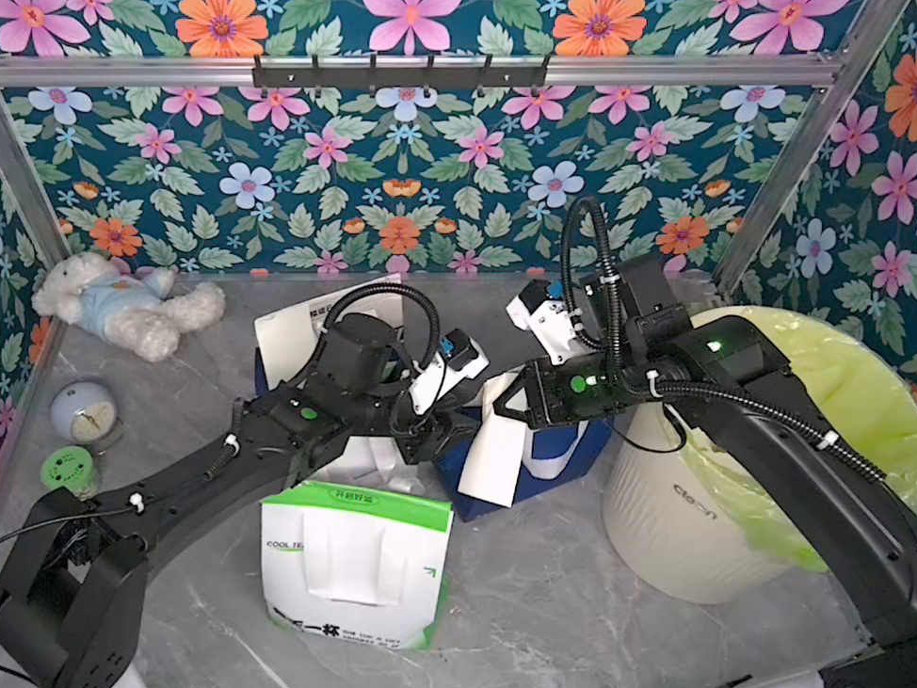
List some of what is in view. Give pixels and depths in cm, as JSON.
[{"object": "white trash bin", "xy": [666, 507], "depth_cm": 71.0}, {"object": "white blue plush bear", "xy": [138, 313], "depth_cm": 104.1}, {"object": "front green white bag", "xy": [357, 549], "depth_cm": 72.4}]
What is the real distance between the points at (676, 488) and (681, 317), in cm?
23.6
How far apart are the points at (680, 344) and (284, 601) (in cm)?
52.0
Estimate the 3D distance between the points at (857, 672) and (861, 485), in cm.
12.0
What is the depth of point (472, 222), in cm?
117.7
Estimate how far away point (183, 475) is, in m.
0.524
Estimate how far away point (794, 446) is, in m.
0.474
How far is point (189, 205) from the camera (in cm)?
115.4
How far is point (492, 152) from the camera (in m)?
1.075
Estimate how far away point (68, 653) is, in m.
0.446
